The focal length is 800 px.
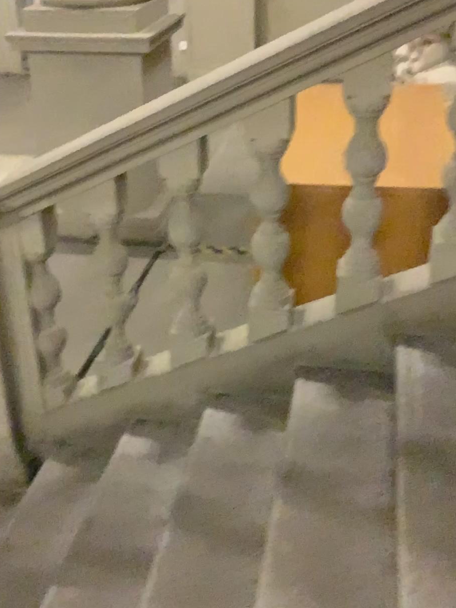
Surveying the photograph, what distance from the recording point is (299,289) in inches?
100

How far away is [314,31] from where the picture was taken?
2074 millimetres

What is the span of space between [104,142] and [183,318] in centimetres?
68

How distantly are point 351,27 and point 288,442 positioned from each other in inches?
47.2

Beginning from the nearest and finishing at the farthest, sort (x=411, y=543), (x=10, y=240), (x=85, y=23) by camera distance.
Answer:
1. (x=411, y=543)
2. (x=10, y=240)
3. (x=85, y=23)

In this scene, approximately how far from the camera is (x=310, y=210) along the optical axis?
2552mm

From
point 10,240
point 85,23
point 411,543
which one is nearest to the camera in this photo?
point 411,543

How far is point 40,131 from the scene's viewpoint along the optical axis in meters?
4.76

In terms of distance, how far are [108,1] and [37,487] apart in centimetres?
309

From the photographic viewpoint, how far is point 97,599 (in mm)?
2110

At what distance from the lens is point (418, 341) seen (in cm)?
242

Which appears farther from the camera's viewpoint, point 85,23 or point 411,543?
point 85,23

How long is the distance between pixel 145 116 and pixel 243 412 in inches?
39.5

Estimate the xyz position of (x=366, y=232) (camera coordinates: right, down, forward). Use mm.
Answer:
(415, -214, 2396)

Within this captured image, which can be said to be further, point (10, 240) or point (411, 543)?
point (10, 240)

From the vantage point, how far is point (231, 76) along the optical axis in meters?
2.18

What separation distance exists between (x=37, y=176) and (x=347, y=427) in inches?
46.8

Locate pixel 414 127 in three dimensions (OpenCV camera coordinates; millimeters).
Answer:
(836, -786, 3557)

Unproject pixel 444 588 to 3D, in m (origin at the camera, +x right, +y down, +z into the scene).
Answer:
(0.42, 0.56, 1.60)

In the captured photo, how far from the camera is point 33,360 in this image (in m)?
2.87

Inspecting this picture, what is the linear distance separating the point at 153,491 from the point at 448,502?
3.25 ft

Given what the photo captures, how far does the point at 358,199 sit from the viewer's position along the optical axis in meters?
2.33
